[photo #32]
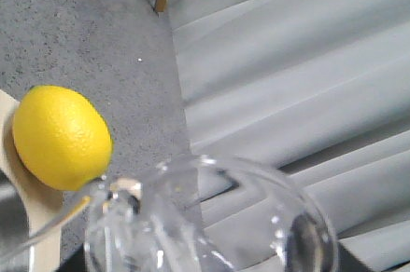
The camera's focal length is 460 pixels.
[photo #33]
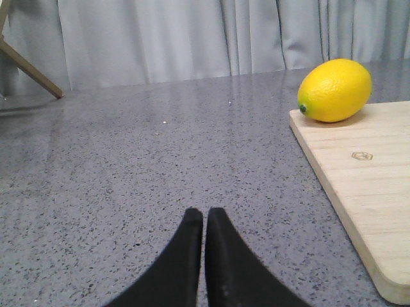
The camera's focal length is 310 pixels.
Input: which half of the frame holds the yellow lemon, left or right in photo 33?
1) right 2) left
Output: 1
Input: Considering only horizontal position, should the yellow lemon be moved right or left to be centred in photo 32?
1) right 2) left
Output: 1
